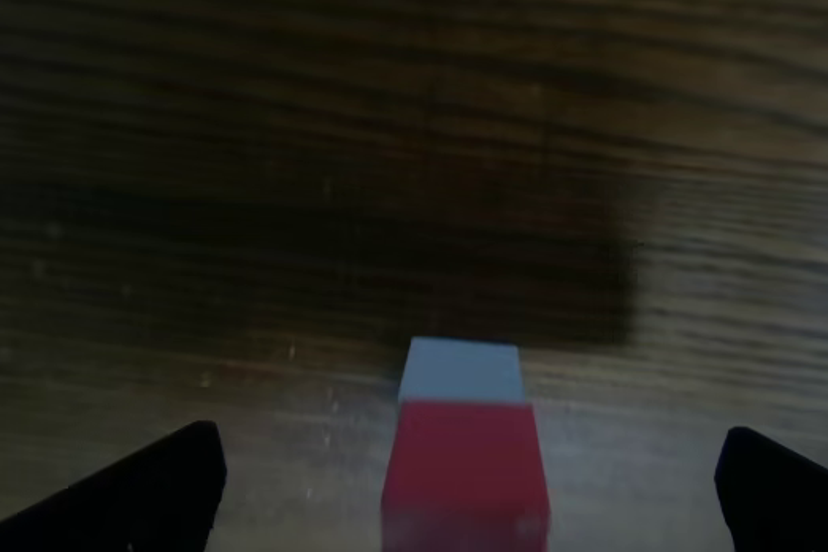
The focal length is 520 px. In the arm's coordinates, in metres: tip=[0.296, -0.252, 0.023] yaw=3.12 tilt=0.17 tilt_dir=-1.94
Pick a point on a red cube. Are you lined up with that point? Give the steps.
Red cube: at (465, 473)
Spot straight below the gripper: (464, 457)
Offset right in the image ≈ 0.000 m
Offset up in the image ≈ 0.006 m (measured parallel to the ground, though from here the point appears below the landing spot)
Image right, in the arm's axes = (cos(yaw), sin(yaw)) = (cos(3.12), sin(3.12)) = (-1.000, 0.022)
Image up, in the arm's axes = (-sin(yaw), cos(yaw)) = (-0.022, -1.000)
Move = offset right × image right + offset up × image up = 0.000 × (-1.000, 0.022) + 0.006 × (-0.022, -1.000) = (0.000, -0.006) m
Target = tip + move = (0.296, -0.252) + (0.000, -0.006) = (0.296, -0.258) m
Length of the move = √(0.000² + (-0.006)²) = 0.006 m
Lined up (within 0.02 m)? 0.006 < 0.02, so yes
